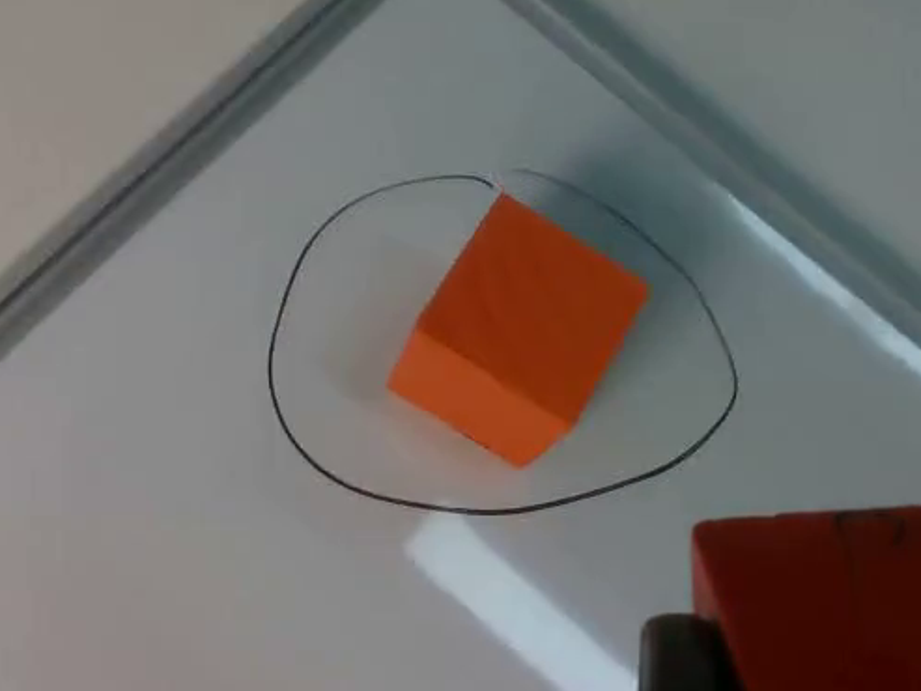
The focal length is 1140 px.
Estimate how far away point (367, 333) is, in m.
0.350
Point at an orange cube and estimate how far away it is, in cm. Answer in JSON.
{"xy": [531, 312], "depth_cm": 30.3}
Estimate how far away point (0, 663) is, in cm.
29.5
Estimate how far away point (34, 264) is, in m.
0.331
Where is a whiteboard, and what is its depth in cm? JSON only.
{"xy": [180, 617], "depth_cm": 31.0}
